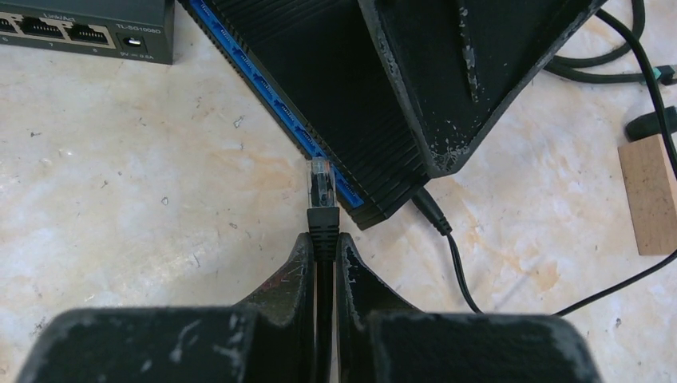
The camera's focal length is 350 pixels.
1. Which of the spot at (144, 245) and the spot at (548, 109) is at the greater distance from the camera?
spot at (548, 109)
2. Which of the spot at (409, 246) and the spot at (251, 321) is at the greater distance from the camera?
spot at (409, 246)
3. Which of the spot at (658, 193) and the spot at (273, 110) is at the greater distance from the camera?
spot at (658, 193)
4. What's the z-distance of the spot at (435, 230) from the camera? Use millimetres. Number only.
176
5. How distant is the spot at (273, 110) from the spot at (409, 246)? Use millimetres. Number only.
92
